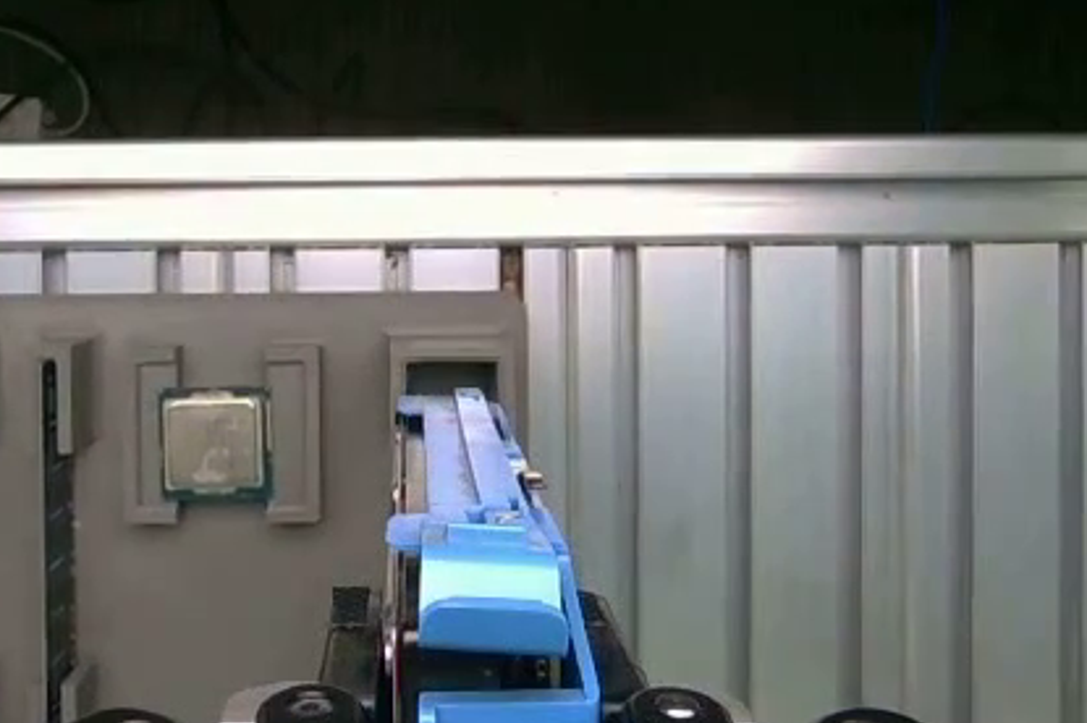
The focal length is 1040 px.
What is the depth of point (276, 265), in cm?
36.1
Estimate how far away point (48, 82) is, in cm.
120.0
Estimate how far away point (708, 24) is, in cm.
121.4
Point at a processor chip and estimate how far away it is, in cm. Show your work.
Position in the image: (216, 449)
Opposite edges: (214, 391), (214, 499)
Span in pixels = 499 − 391 = 108 px
Real span ≈ 3.6 cm
Depth = focal length × real span ÷ span in pixels = 1040 × 3.6 ÷ 108 = 34.7 cm
